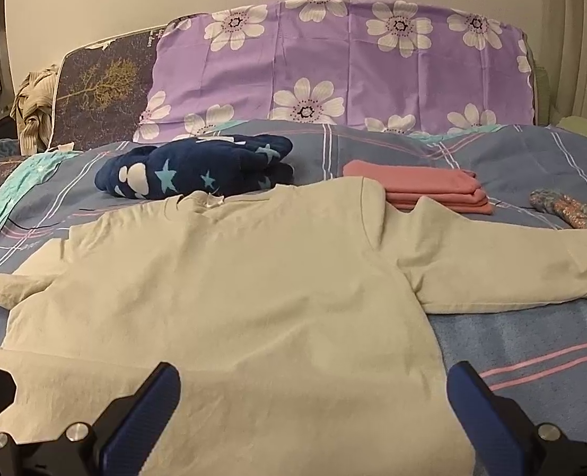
[INFO] depth to the purple flowered pillow seen at (x=338, y=66): 39.2 inches.
[INFO] farther from lens, the spot at (x=528, y=37) or the folded pink garment seen at (x=417, y=190): The spot at (x=528, y=37).
[INFO] the spot at (x=432, y=353) z-depth: 8.7 inches.
[INFO] Distance (the purple flowered pillow seen at (x=338, y=66), the folded pink garment seen at (x=417, y=190)): 31.2 inches.
[INFO] depth margin the spot at (x=196, y=67) over the spot at (x=362, y=353): 31.8 inches.
